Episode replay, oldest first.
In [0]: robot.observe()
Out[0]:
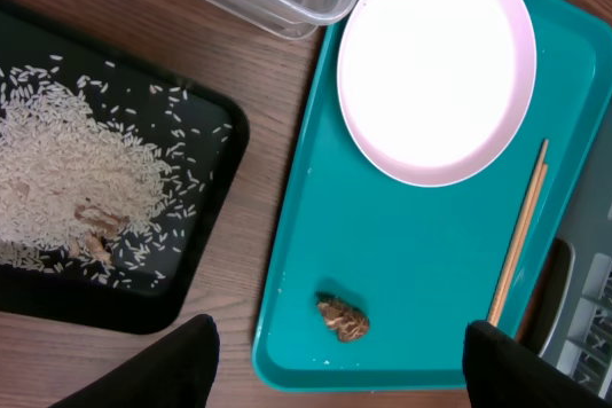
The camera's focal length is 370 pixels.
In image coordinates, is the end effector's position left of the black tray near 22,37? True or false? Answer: false
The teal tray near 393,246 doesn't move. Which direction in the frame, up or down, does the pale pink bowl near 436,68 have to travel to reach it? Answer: down
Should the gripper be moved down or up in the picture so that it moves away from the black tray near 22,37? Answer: down
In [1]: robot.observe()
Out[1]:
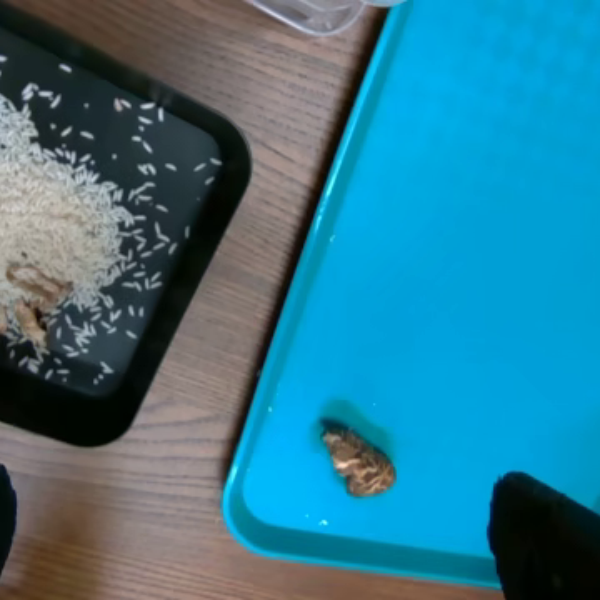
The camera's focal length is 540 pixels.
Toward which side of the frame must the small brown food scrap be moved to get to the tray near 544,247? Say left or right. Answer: right
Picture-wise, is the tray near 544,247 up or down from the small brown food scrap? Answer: up
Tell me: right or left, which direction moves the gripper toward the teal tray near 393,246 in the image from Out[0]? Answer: right
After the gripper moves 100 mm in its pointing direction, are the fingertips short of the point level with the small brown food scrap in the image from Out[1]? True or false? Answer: true
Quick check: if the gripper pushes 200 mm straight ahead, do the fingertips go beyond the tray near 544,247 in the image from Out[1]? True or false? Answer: false
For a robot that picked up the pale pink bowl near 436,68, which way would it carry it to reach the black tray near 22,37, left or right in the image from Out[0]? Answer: left
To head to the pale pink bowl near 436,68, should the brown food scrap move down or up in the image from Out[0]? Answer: up
